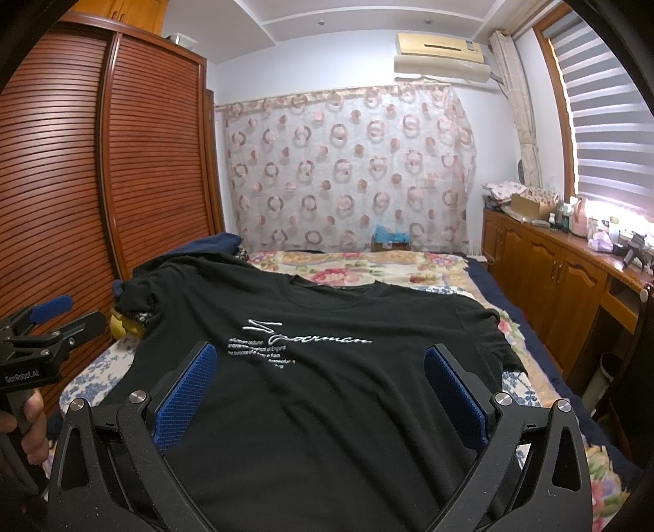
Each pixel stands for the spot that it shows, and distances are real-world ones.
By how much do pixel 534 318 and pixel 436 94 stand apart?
192.0 cm

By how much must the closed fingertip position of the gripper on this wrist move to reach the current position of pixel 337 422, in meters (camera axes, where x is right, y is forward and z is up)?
(0.016, 0.103, -0.124)

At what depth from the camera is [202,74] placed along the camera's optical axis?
104.8 centimetres

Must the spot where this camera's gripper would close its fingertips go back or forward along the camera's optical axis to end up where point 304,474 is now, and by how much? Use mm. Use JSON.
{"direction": "forward", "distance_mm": 46}

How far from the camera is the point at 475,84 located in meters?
1.478

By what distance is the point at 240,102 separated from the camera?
6.349 ft

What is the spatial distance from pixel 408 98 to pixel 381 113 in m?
0.287

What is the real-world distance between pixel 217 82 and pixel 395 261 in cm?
245.6

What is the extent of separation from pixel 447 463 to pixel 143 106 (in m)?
1.412

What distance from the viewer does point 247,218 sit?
235.6 cm

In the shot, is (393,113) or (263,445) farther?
(393,113)

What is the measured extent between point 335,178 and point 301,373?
201.2 centimetres

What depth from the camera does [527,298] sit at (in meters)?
1.268

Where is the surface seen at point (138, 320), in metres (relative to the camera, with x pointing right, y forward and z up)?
(-0.315, 0.346, -0.085)

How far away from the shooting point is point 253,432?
22.0cm

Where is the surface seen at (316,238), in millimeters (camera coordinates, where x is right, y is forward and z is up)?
(-38, 2310, 298)

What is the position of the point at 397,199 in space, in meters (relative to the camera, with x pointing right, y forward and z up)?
(0.666, 2.057, 0.622)

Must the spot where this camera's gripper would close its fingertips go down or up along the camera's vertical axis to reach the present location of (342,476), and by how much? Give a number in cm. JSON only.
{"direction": "down", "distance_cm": 15.1}

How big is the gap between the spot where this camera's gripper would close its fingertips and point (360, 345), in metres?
0.248

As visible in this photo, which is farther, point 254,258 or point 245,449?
point 254,258

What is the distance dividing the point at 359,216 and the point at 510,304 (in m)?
1.531

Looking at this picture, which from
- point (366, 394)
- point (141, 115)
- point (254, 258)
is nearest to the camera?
point (366, 394)

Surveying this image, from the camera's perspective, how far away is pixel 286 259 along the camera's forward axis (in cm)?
157.8

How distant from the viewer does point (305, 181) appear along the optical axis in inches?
84.31

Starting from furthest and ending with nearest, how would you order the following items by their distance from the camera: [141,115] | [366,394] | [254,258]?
[254,258], [141,115], [366,394]

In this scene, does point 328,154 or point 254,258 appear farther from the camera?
point 328,154

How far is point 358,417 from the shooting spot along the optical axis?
243 millimetres
